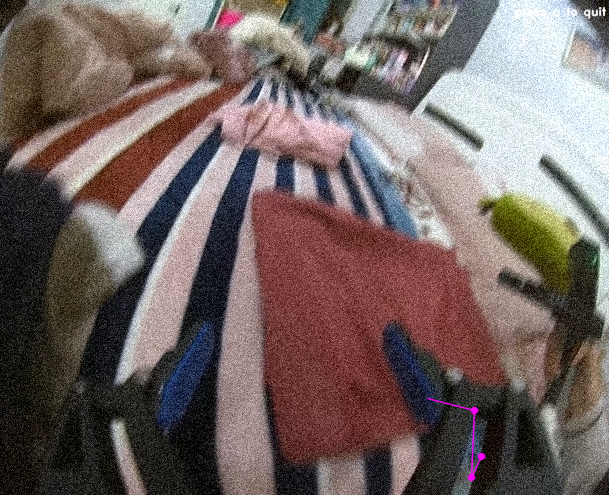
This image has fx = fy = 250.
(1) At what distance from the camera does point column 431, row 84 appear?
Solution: 115.0 centimeters
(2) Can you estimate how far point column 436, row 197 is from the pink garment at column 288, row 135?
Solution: 43.8 centimeters
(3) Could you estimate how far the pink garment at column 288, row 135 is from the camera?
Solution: 44.2 centimeters
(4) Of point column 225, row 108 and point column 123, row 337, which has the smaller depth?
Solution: point column 123, row 337
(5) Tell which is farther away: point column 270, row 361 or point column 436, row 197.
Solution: point column 436, row 197
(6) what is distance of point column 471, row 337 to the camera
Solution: 26.2 centimeters
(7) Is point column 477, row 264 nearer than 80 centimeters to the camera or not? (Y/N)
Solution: Y
